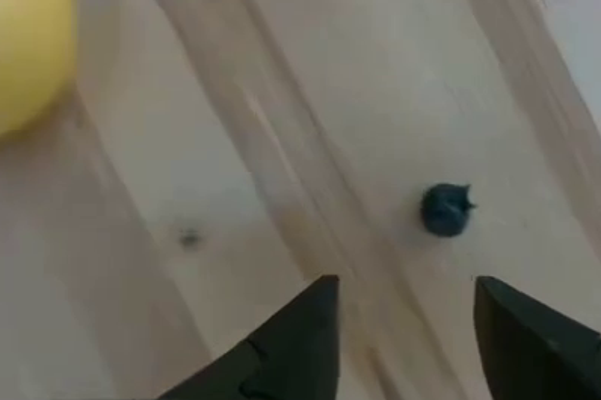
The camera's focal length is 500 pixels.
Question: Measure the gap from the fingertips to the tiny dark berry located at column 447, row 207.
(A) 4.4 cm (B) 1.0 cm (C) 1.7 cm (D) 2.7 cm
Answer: (A)

